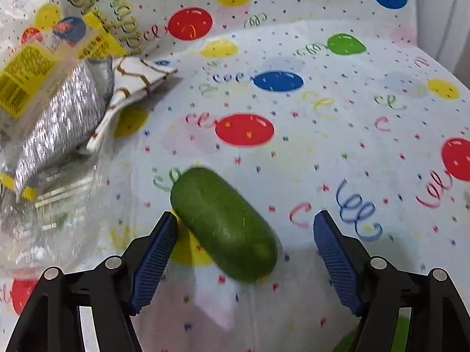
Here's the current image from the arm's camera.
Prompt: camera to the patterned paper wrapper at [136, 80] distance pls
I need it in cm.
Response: Around 17.4 cm.

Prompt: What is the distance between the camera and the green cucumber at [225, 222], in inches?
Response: Around 3.9 in.

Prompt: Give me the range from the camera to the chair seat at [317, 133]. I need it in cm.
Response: Around 16.0 cm.

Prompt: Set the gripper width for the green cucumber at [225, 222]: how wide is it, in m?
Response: Around 0.030 m.

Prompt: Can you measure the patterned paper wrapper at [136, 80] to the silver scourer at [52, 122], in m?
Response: Around 0.078 m.

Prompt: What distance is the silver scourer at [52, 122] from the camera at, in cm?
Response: Around 12.4 cm.

